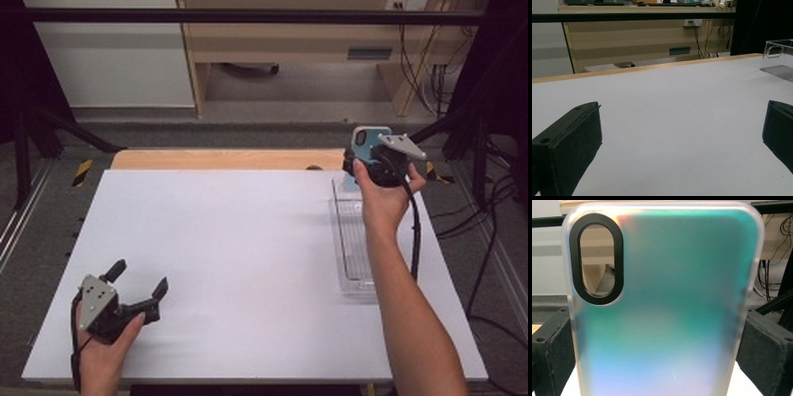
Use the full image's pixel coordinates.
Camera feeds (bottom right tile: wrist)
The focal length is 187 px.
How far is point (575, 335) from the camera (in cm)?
8.0
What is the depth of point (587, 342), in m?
0.081
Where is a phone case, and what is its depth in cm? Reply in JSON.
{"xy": [660, 306], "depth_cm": 7.5}
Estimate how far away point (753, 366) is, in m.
0.078
